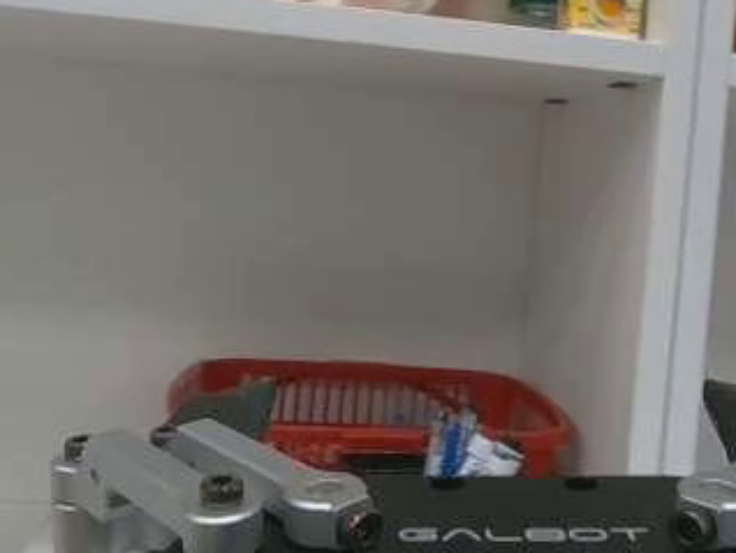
Q1. Find the depth of the spot at (295, 251). A rough figure will do. Don't use digits.
A1. Seventy centimetres.

Q2. Is the separation between the spot at (251, 278) and the camera under 100 centimetres?
A2. Yep.

Q3. Please compute the straight-line distance between the spot at (621, 426) and the spot at (295, 251). A rough figure will do. Don't use digits.
A3. Thirty centimetres.

